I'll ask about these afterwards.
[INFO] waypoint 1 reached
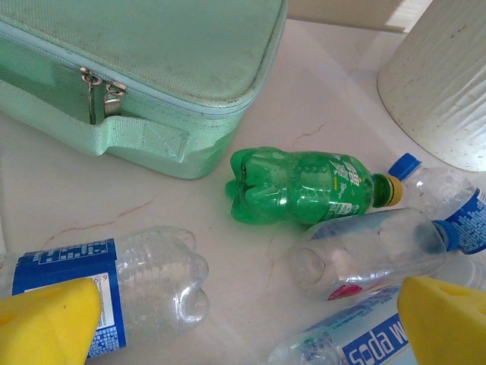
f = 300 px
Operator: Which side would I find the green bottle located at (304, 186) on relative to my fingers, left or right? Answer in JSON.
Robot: {"answer": "right"}
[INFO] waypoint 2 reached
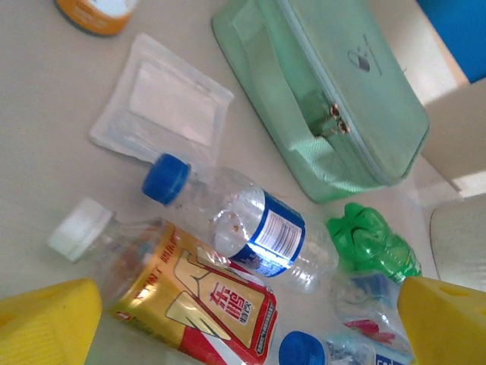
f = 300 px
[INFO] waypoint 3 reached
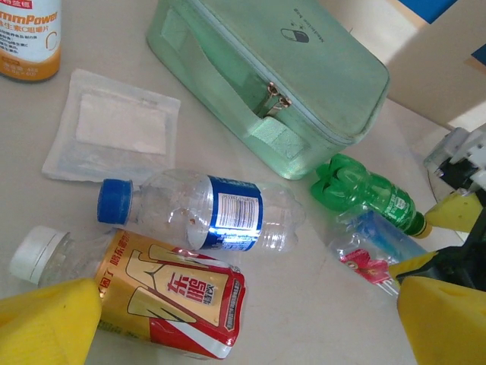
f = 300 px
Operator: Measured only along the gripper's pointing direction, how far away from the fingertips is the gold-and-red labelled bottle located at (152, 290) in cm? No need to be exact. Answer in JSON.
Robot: {"answer_cm": 5}
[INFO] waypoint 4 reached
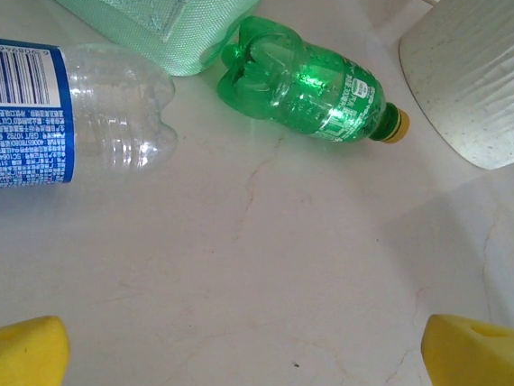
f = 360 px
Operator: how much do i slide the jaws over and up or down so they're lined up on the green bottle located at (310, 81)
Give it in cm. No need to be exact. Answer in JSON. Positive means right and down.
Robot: {"right_cm": 4, "down_cm": -4}
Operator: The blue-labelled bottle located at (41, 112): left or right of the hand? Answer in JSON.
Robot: {"answer": "left"}
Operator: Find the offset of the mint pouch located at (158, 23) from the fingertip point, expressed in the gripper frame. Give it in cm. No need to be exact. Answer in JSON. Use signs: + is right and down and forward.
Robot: {"right_cm": -5, "down_cm": -8, "forward_cm": 15}
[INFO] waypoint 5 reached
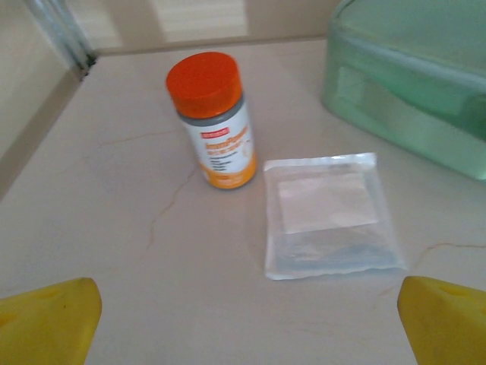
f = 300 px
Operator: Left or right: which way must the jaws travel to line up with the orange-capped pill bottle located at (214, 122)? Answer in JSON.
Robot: {"answer": "left"}
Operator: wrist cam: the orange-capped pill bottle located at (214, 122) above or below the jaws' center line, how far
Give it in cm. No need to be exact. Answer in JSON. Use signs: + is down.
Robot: {"down_cm": -2}
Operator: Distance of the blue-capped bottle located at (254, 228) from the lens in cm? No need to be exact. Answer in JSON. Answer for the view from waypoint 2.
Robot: {"answer_cm": 19}
